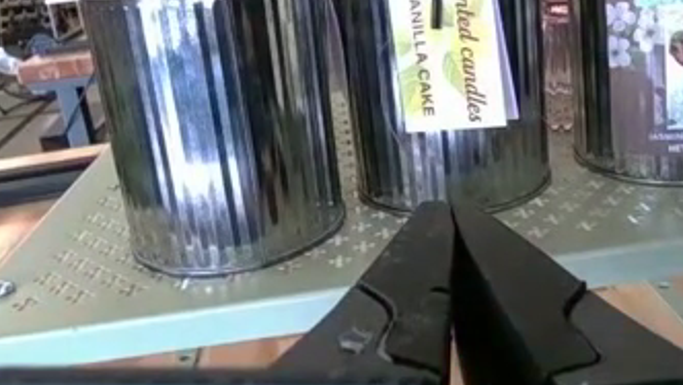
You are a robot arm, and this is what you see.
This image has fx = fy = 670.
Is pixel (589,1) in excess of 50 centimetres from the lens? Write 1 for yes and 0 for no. 0
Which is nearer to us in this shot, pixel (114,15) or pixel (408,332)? pixel (408,332)
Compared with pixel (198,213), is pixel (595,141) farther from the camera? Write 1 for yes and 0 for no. 1
